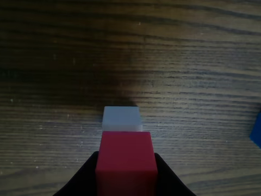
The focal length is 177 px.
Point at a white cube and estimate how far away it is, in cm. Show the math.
Location: (123, 117)
Opposite edges: (103, 118), (141, 118)
Size in pixels = 141 − 103 = 38 px
Real size ≈ 2.5 cm
Distance from the camera = focal length × real size ÷ size in pixels = 177 × 2.5 ÷ 38 = 11.6 cm
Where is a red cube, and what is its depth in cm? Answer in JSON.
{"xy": [126, 146], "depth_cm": 8.2}
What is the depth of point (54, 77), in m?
0.124
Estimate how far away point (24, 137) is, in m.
0.143
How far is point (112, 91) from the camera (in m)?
0.130
